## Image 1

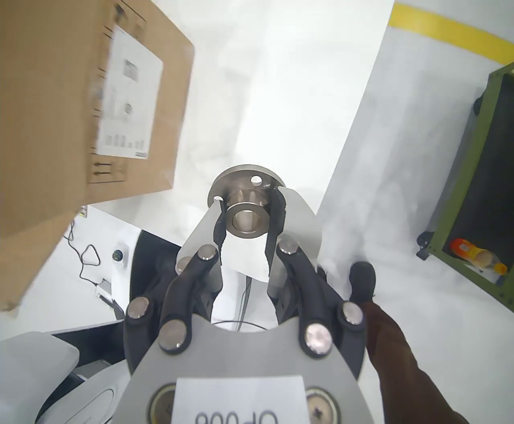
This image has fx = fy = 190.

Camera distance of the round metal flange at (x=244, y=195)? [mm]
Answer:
125
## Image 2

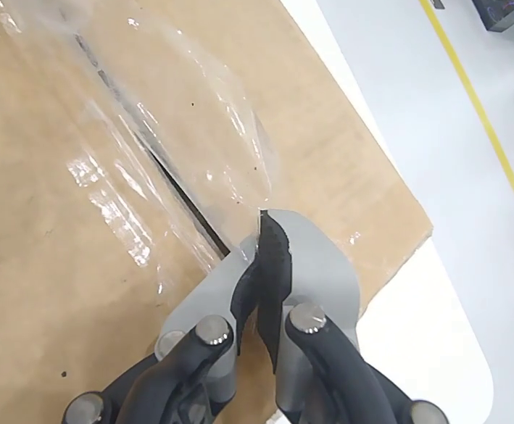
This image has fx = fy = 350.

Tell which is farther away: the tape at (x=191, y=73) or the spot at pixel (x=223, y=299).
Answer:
tape at (x=191, y=73)
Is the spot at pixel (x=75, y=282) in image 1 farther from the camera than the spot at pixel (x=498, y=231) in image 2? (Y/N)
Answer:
N
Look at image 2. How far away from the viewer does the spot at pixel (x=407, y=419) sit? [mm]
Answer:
65
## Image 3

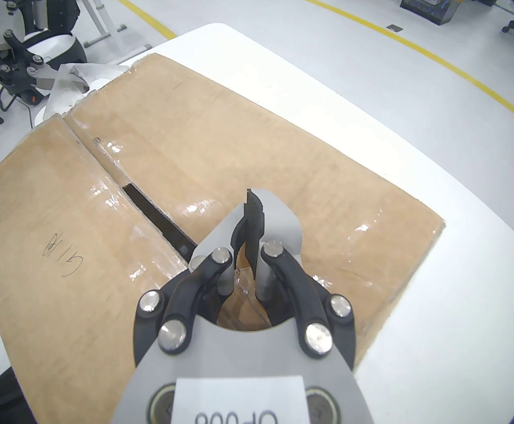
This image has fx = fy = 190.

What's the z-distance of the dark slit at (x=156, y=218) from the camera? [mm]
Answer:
126
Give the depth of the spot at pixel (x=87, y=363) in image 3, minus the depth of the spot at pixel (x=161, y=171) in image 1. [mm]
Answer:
-216
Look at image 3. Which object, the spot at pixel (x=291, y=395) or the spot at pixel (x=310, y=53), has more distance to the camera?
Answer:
spot at pixel (x=310, y=53)
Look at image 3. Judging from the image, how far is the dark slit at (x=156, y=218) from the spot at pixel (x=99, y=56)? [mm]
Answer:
2499
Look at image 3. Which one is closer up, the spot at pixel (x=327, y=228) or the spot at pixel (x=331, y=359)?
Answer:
spot at pixel (x=331, y=359)
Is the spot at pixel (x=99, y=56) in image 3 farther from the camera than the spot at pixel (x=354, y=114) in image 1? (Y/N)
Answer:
Y
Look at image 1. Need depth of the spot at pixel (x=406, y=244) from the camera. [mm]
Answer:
812
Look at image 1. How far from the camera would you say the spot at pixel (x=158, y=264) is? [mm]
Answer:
837
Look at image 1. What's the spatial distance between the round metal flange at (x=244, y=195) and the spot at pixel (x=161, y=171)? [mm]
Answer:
236
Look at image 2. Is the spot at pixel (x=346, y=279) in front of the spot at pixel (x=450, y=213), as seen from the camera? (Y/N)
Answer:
Y
